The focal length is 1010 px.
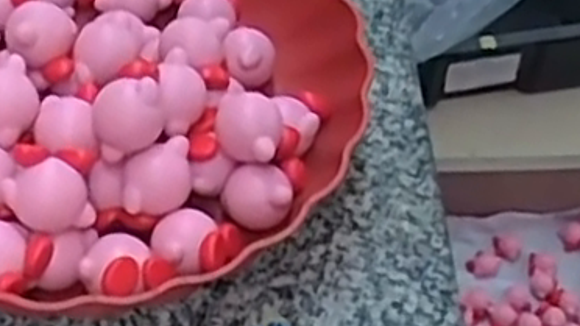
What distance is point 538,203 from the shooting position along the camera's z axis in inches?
53.25

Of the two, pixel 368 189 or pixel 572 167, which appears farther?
pixel 572 167

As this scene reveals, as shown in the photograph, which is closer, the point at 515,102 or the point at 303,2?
the point at 303,2

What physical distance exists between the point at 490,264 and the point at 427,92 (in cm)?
33.3

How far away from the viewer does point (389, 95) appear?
1.667 ft

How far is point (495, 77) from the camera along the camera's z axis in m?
1.523

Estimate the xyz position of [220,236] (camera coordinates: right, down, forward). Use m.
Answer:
(-0.028, 0.030, 0.411)

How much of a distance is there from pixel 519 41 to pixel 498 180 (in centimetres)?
25.6

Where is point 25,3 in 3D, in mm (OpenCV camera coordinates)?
(-120, -72, 453)

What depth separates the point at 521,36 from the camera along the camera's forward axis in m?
1.460

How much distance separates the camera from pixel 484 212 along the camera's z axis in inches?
53.08

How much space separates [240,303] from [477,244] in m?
0.973

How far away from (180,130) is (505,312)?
93.7 centimetres

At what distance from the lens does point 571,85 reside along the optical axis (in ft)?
5.218

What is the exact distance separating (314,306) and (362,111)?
8.5cm

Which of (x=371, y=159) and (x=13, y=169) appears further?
(x=371, y=159)

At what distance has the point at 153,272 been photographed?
1.297ft

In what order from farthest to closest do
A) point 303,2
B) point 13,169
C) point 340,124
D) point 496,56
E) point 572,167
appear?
point 496,56 → point 572,167 → point 303,2 → point 340,124 → point 13,169

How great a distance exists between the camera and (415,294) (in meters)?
0.436

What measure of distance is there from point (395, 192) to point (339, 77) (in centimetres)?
6.0

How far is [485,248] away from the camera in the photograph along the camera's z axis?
136.2cm

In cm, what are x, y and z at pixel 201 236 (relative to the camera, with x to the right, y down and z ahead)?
(-3.6, 3.0, 41.1)

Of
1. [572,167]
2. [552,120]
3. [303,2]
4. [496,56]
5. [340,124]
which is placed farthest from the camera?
[552,120]
